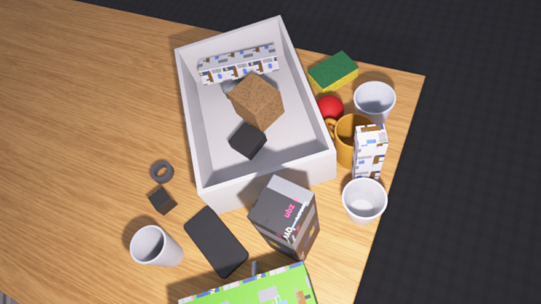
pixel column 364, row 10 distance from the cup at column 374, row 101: 144.2 cm
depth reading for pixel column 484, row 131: 150.7 cm
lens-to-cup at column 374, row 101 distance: 74.2 cm
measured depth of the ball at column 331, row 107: 72.2 cm
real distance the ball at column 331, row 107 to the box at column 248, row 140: 19.3 cm
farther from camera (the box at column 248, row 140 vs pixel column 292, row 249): the box at column 248, row 140
